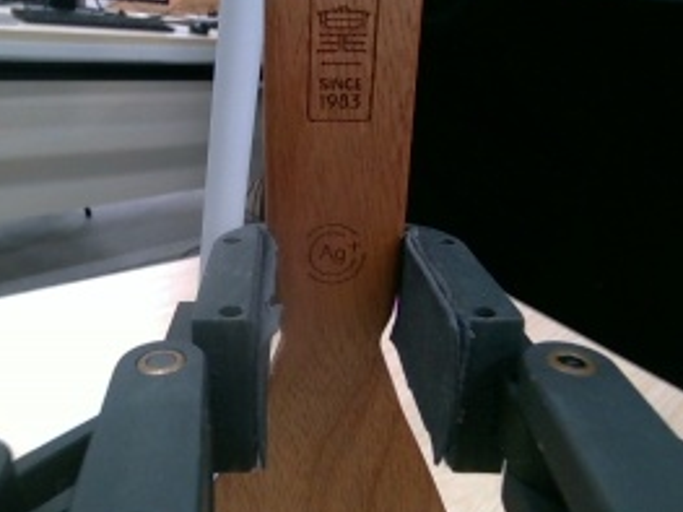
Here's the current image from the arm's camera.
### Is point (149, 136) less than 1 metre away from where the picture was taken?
nope

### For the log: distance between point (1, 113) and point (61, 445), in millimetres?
1575 millimetres

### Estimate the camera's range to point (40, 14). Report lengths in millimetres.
1504 millimetres

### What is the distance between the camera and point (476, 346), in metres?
0.078 metres

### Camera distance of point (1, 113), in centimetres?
134.0 centimetres

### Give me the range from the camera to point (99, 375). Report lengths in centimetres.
41.3 centimetres

